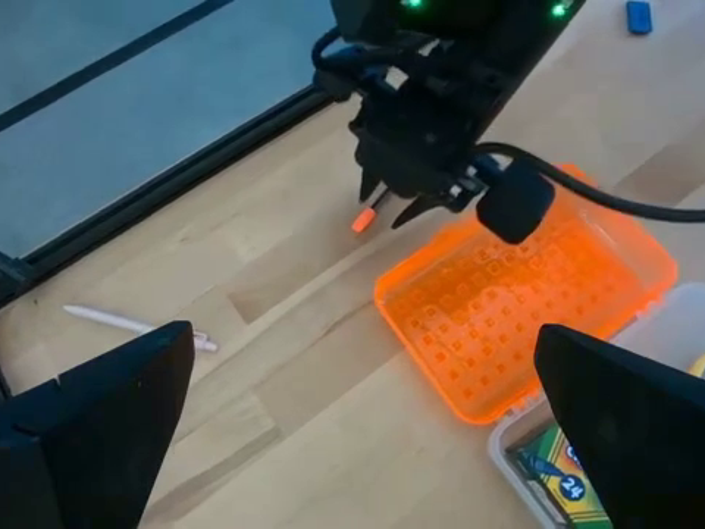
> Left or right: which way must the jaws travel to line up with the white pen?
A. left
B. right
A
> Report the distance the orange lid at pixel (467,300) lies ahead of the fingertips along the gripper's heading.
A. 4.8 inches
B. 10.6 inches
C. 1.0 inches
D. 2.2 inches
B
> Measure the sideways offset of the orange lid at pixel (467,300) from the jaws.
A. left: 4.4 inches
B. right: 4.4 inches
B
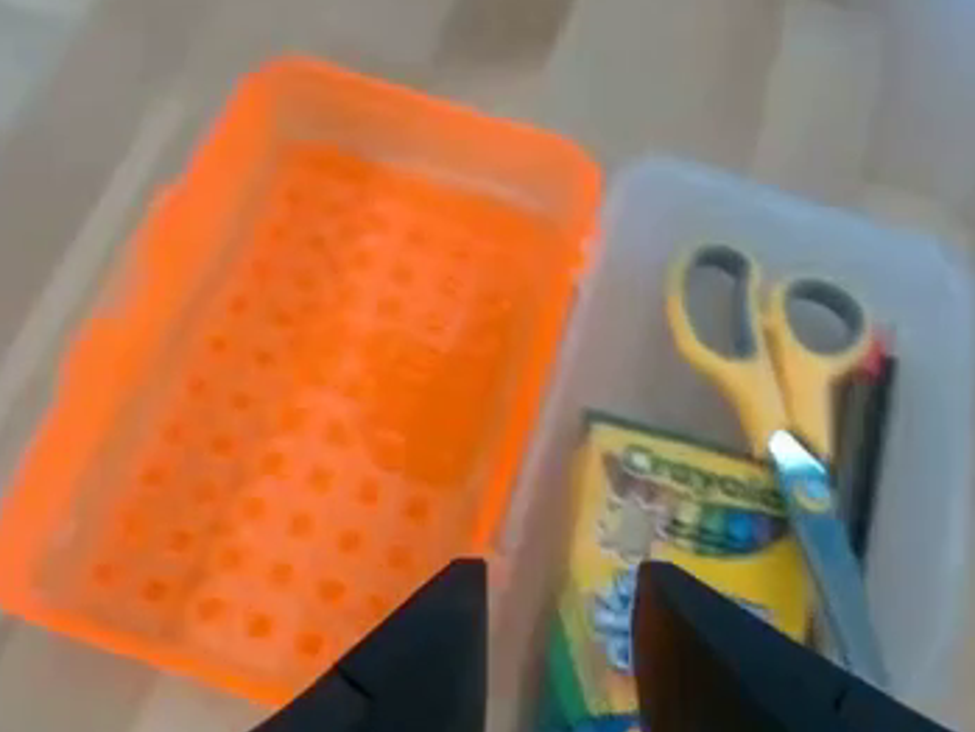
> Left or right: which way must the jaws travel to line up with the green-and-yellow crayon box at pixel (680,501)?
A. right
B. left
A
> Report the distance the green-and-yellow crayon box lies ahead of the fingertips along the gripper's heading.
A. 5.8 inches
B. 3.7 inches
A
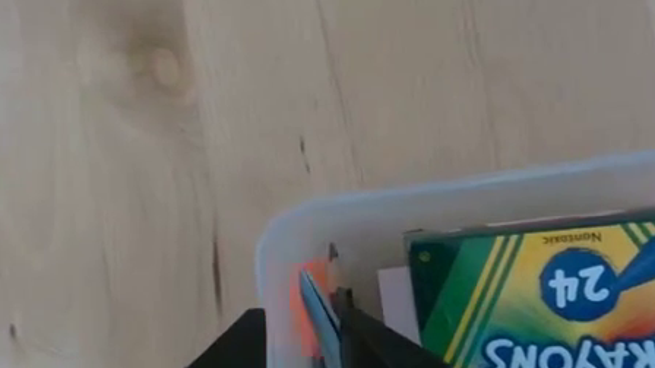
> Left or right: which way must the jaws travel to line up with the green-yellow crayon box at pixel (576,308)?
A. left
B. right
B
